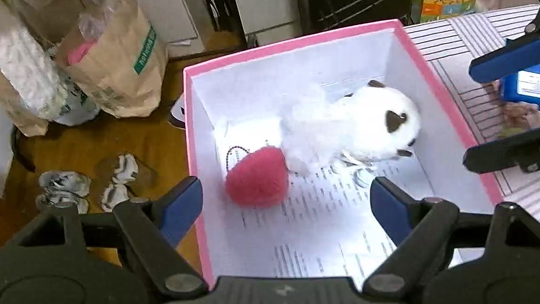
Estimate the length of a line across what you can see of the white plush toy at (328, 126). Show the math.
Physical size ~ 13.0 cm
Endpoints: (279, 134), (419, 114)
Size in pixels = sqrt((419 - 279)**2 + (134 - 114)**2) = 141 px
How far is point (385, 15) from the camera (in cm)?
102.6
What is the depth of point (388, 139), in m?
0.290
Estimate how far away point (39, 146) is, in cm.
121.5
